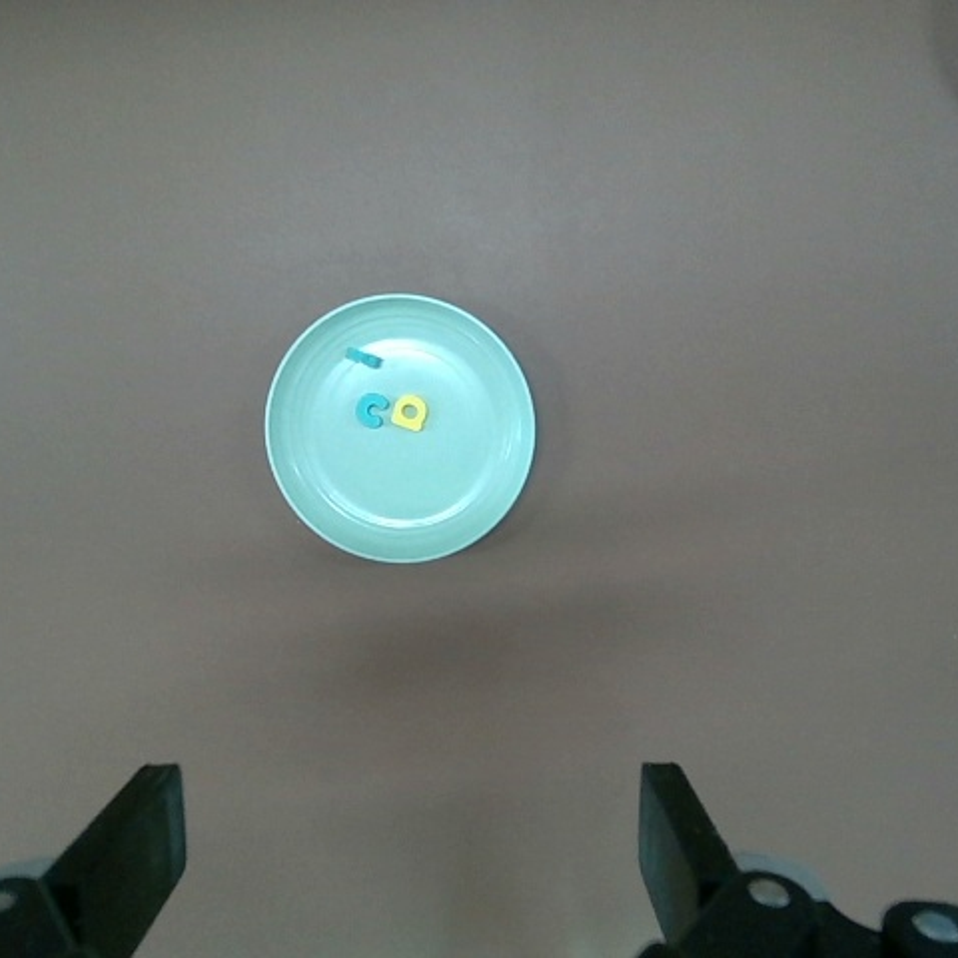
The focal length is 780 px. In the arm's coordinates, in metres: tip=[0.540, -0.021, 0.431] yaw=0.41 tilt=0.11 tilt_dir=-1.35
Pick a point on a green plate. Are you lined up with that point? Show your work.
Green plate: at (478, 479)
Where the gripper would land: (461, 457)
Error right in the picture ≈ 0.012 m
Error up in the picture ≈ -0.017 m
Picture right, in the arm's axes = (cos(yaw), sin(yaw)) = (cos(0.41), sin(0.41)) = (0.917, 0.399)
Picture up, in the arm's axes = (-sin(yaw), cos(yaw)) = (-0.399, 0.917)
Move = error right × picture right + error up × picture up = 0.012 × (0.917, 0.399) + (-0.017) × (-0.399, 0.917) = (0.018, -0.011) m
Goal = tip + move = (0.540, -0.021) + (0.018, -0.011) = (0.558, -0.032) m
Length of the move = √(0.018² + (-0.011)²) = 0.021 m
Lined up (within 0.02 m)? 0.021 ≥ 0.02, so no
